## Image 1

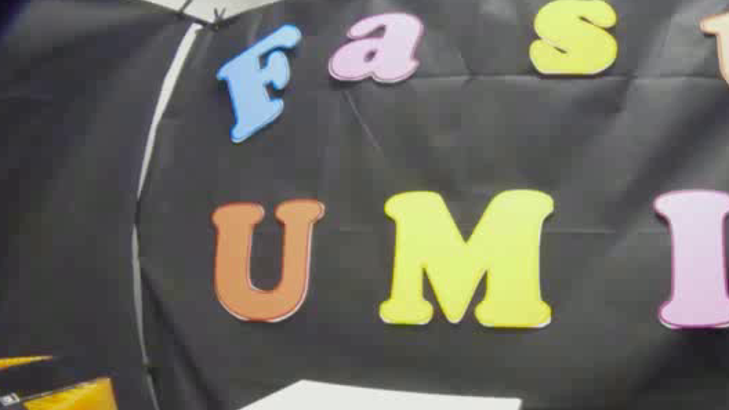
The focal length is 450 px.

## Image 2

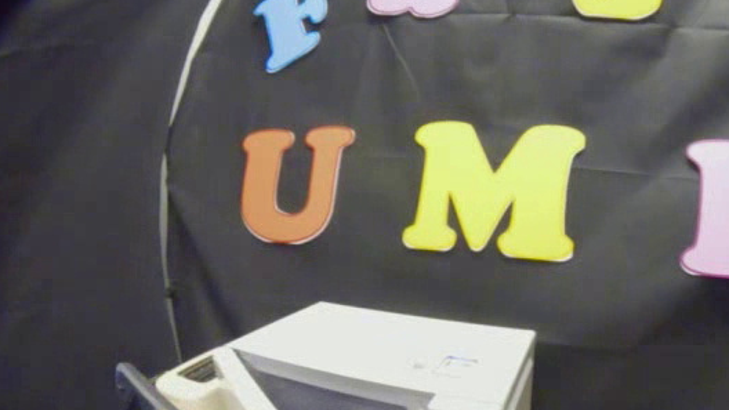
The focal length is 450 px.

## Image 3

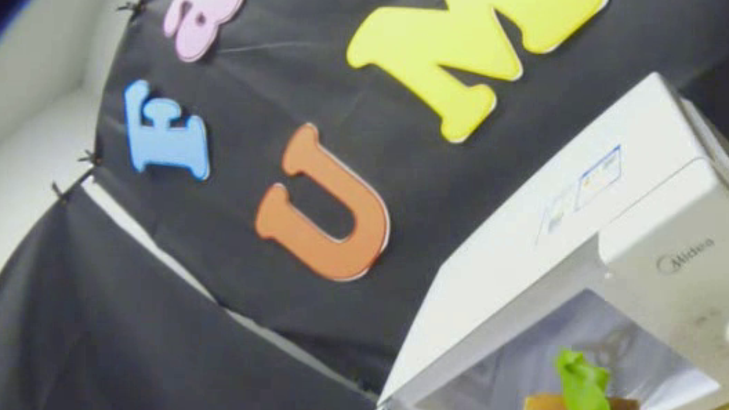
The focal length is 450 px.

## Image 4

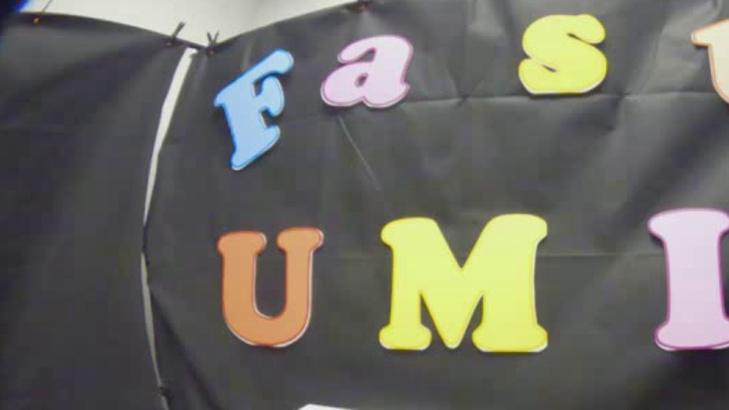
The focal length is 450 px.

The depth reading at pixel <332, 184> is 1057 millimeters.
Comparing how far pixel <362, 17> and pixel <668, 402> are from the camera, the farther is pixel <362, 17>.
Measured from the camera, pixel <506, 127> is 909 millimeters away.
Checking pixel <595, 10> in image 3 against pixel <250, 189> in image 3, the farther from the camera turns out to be pixel <250, 189> in image 3.
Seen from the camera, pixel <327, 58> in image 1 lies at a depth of 1125 millimeters.
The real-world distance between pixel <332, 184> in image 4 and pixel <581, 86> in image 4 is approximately 607 millimeters.
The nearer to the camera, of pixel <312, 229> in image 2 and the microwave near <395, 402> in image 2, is the microwave near <395, 402> in image 2.
